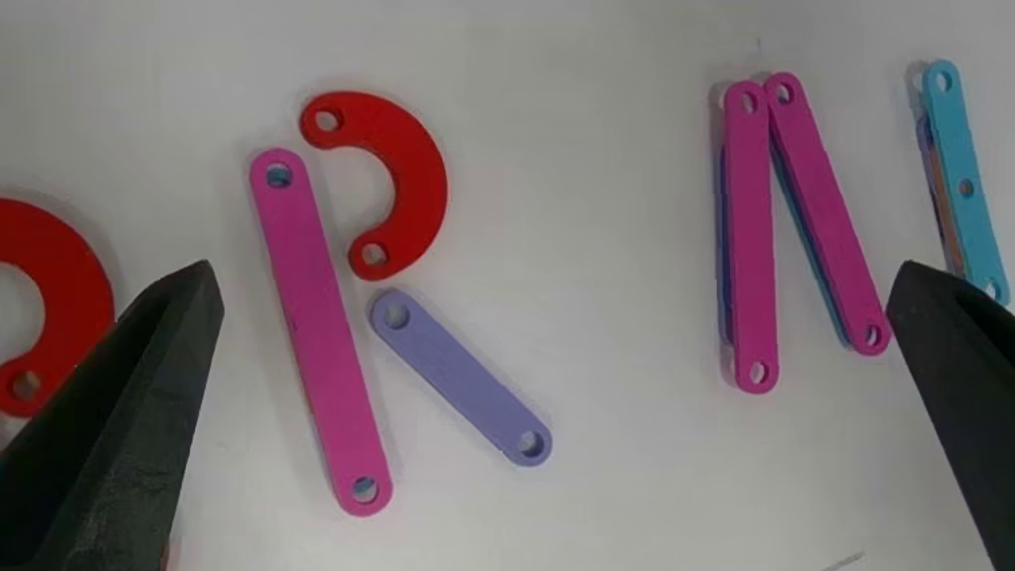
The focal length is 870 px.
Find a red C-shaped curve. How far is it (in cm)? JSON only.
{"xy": [363, 121], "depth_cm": 31.2}
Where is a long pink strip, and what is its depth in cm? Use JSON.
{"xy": [744, 100], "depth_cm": 36.3}
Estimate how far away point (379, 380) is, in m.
0.316
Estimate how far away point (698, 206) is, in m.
0.362
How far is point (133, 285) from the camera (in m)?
0.289
